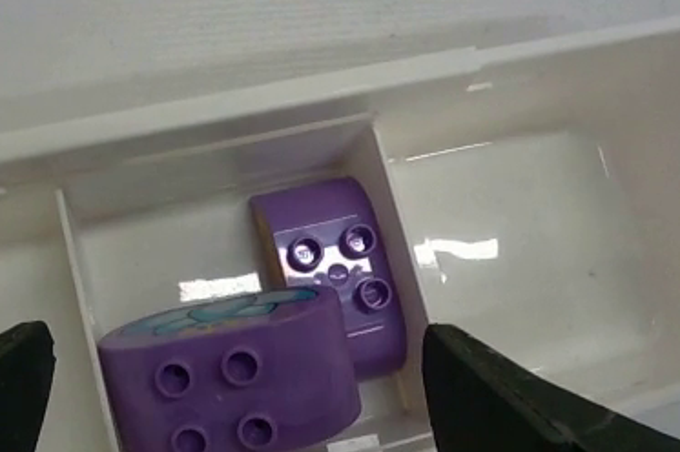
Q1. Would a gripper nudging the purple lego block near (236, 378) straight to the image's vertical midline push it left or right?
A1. Right

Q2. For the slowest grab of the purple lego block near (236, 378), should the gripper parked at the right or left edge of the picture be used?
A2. Right

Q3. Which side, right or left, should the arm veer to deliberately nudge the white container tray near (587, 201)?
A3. Right

